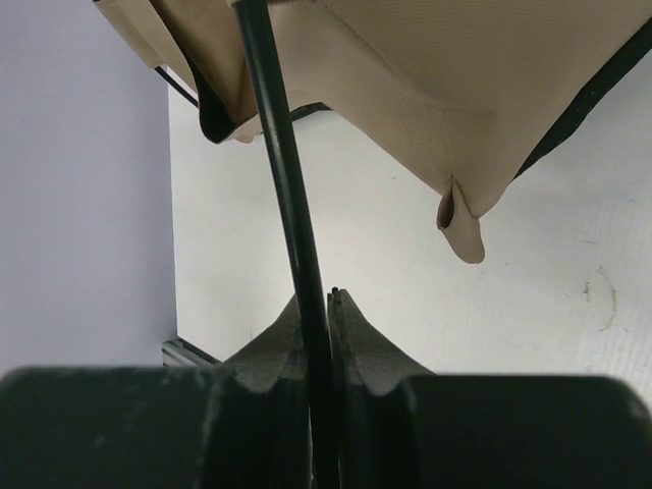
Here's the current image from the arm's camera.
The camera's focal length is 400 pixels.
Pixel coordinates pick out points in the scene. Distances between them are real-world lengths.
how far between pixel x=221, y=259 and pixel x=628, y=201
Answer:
Estimated: 48.8 cm.
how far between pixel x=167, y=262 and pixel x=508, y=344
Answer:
Estimated: 62.1 cm.
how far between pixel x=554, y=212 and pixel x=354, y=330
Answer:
Estimated: 26.2 cm.
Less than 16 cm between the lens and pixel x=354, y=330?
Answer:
yes
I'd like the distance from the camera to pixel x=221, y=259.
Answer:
The camera is 59.2 cm from pixel x=221, y=259.
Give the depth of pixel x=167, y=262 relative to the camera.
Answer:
Maybe 75.2 cm.
